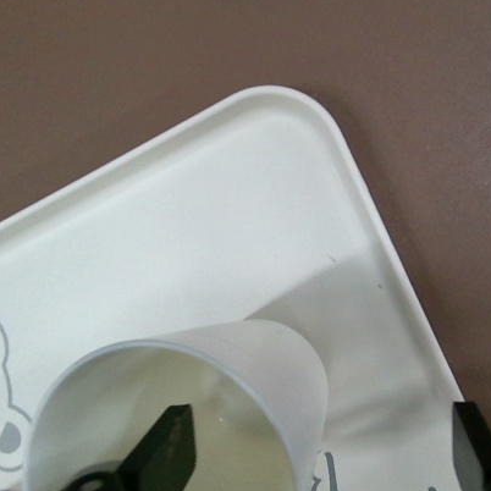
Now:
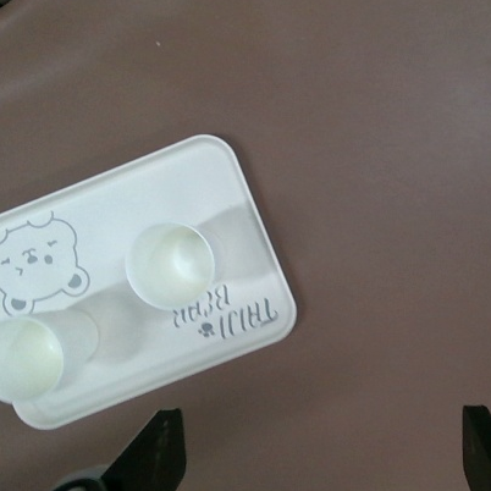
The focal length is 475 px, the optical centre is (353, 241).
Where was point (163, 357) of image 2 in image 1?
out of view
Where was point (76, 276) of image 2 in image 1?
[10, 427]
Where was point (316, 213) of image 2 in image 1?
out of view
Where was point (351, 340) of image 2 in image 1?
out of view
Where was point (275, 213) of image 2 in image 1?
[446, 270]
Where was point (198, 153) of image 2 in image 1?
[254, 133]
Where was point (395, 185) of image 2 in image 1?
out of view
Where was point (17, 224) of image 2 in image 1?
out of view
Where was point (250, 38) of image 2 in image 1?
out of view
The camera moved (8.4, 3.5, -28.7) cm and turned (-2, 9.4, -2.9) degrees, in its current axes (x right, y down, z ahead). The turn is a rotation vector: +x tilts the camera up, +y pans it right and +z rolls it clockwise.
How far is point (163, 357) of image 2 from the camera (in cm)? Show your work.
Match in image 1: out of view, so can't triangulate
Depth ≈ 48.3 cm
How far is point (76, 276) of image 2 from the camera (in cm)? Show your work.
Match in image 1: (10, 427)
Lens distortion: too large to triangulate
Depth ≈ 47.9 cm
